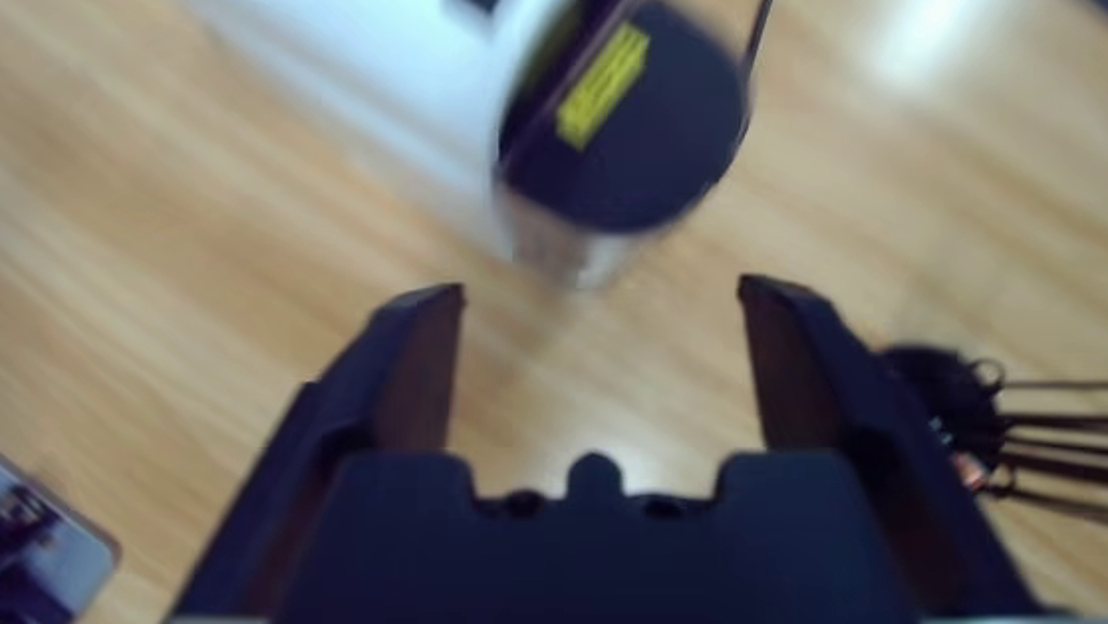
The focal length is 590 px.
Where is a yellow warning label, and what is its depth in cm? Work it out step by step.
Position in the image: (618, 68)
Edges: (563, 137), (643, 33)
Size in pixels = sqrt((643 - 563)^2 + (137 - 33)^2) = 131 px
Real size: about 5.3 cm
Distance from the camera = focal length * real size / size in pixels = 590 * 5.3 / 131 = 23.9 cm
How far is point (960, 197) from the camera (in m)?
0.412
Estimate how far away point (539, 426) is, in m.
0.372
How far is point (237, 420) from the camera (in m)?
0.358
